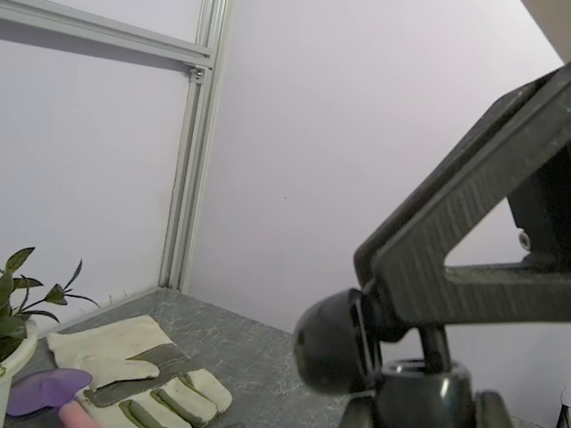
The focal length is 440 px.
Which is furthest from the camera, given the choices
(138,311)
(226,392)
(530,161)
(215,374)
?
(138,311)

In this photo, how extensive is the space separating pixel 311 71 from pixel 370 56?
110 millimetres

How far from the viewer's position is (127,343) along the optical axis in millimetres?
683

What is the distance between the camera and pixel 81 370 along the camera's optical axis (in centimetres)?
59.8

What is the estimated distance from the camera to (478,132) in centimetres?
10.1

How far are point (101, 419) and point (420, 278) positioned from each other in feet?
1.727

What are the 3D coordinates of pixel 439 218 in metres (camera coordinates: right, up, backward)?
(0.032, -0.001, -0.086)

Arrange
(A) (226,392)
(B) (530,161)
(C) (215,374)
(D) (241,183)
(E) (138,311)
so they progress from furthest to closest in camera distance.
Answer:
(D) (241,183), (E) (138,311), (C) (215,374), (A) (226,392), (B) (530,161)

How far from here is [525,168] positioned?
0.264 ft

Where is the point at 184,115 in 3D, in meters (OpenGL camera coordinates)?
(-0.167, 0.169, -0.863)

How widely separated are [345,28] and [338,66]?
6.1 centimetres

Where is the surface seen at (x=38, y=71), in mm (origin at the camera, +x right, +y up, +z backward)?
(-286, 167, -634)

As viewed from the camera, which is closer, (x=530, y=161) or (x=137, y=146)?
(x=530, y=161)

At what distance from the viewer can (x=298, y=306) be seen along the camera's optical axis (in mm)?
837

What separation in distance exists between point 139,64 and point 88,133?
0.404ft

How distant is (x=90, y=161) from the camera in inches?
28.82

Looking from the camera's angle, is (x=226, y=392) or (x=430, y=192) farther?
(x=226, y=392)

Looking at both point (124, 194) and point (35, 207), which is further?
point (124, 194)

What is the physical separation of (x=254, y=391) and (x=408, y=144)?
1.333 feet

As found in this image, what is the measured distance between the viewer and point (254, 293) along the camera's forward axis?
876mm

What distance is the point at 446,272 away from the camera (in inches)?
3.43

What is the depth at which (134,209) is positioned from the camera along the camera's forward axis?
32.60 inches

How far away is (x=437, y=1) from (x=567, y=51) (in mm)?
641
